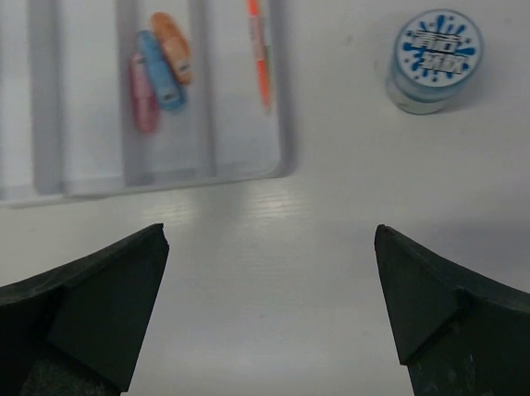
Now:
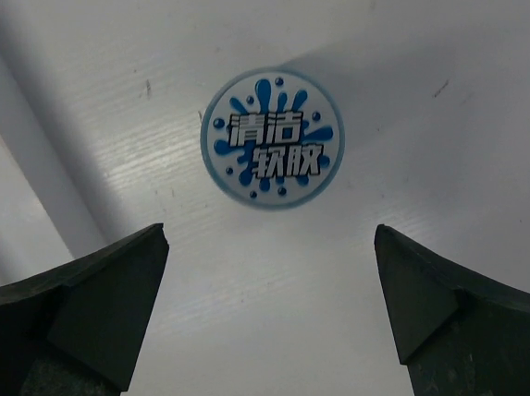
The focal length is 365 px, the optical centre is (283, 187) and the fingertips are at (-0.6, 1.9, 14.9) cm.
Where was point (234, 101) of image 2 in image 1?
[421, 23]
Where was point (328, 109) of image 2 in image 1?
[476, 38]
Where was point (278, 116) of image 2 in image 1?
[445, 36]
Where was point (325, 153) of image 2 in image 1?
[466, 62]
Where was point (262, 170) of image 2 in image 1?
[426, 64]
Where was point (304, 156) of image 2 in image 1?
[454, 61]
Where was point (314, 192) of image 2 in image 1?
[455, 84]
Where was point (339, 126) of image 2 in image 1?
[481, 49]
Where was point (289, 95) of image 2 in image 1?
[455, 26]
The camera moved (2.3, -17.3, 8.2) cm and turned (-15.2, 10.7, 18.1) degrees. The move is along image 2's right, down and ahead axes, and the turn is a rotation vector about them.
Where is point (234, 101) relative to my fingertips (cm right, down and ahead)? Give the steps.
Same point in image 1: (421, 23)
Lens distortion: small
With the camera's turn undone = (421, 23) rotated by (15.2, -10.7, -18.1) degrees = (285, -132)
Shift in y = -132 − 101 = -233 px
Pixels from centre = -132 − 187 = -319 px
Depth = (focal length × move down − pixels from centre × move ahead) / shift = (365 × (-17.3) − (-319) × 8.2) / (-233) = (-6314.5 − (-2615.8)) / (-233) = -3698.7 / (-233) = 15.9 cm
Right of the camera = (x − centre x) × depth / focal length = (234 − 283) × 15.9 / 365 = -2.1 cm
Down from the camera = (y − centre y) × depth / focal length = (101 − 187) × 15.9 / 365 = -3.7 cm
From the fingertips = (right, down, depth) − fingertips = (-2.1, -3.7, 15.9) − (-0.6, 1.9, 14.9) = (-1.5, -5.6, 1.0) cm
Between the fingers? no
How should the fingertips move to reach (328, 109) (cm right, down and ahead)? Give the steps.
Same point in image 1: (476, 38)
Lens distortion: small
With the camera's turn undone = (476, 38) rotated by (15.2, -10.7, -18.1) degrees = (346, -126)
Shift in y = -126 − 109 = -235 px
Pixels from centre = -126 − 187 = -313 px
Depth = (focal length × move down − pixels from centre × move ahead) / shift = (365 × (-17.3) − (-313) × 8.2) / (-235) = (-6314.5 − (-2566.6)) / (-235) = -3747.9 / (-235) = 15.9 cm
Right of the camera = (x − centre x) × depth / focal length = (328 − 283) × 15.9 / 365 = 2.0 cm
Down from the camera = (y − centre y) × depth / focal length = (109 − 187) × 15.9 / 365 = -3.4 cm
From the fingertips = (right, down, depth) − fingertips = (2.0, -3.4, 15.9) − (-0.6, 1.9, 14.9) = (2.6, -5.3, 1.0) cm
Between the fingers? no
